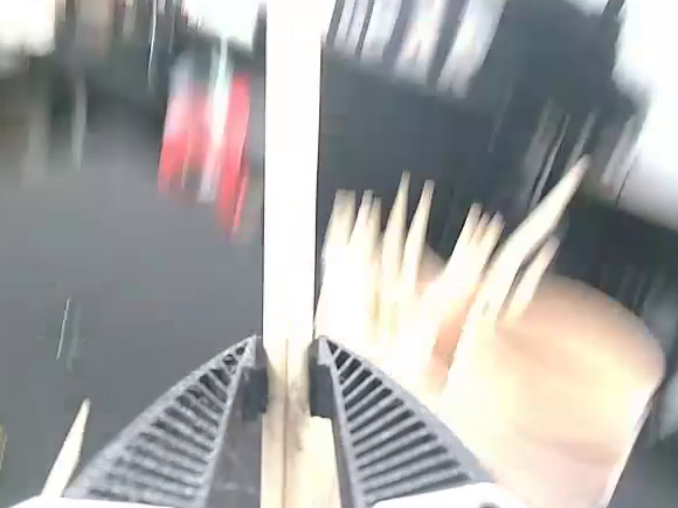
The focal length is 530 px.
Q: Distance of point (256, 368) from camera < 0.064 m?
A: No.
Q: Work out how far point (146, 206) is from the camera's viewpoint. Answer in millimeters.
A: 517 mm, roughly.
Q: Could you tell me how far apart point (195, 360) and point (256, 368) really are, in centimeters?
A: It comes to 27.5 cm.
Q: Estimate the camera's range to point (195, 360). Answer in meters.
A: Around 0.373 m.
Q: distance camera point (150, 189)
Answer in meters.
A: Roughly 0.543 m.
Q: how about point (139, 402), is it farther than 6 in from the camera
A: Yes.
